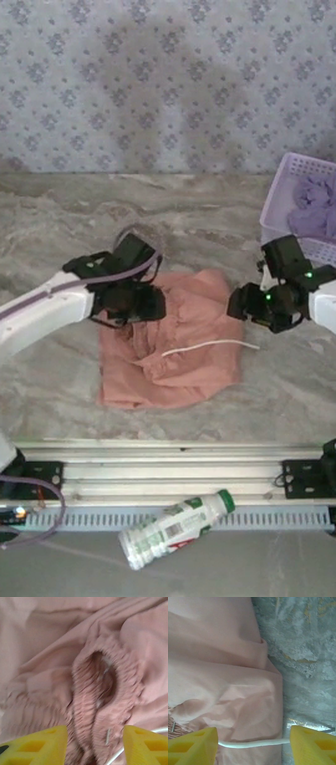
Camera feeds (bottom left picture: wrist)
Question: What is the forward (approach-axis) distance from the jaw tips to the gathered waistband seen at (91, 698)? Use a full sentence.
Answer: The axial distance from the jaws to the gathered waistband seen at (91, 698) is 5.6cm.

